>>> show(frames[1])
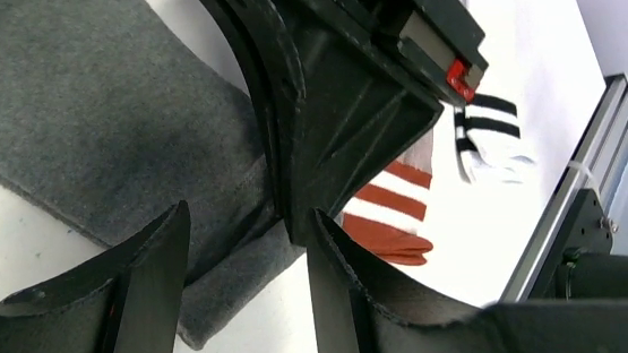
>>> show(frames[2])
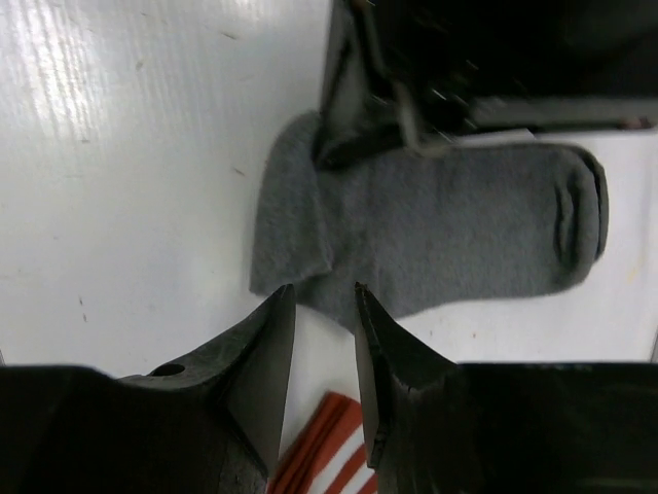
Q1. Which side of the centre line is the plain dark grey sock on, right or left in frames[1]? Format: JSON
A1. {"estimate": "left"}

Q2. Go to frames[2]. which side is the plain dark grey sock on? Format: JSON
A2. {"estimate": "right"}

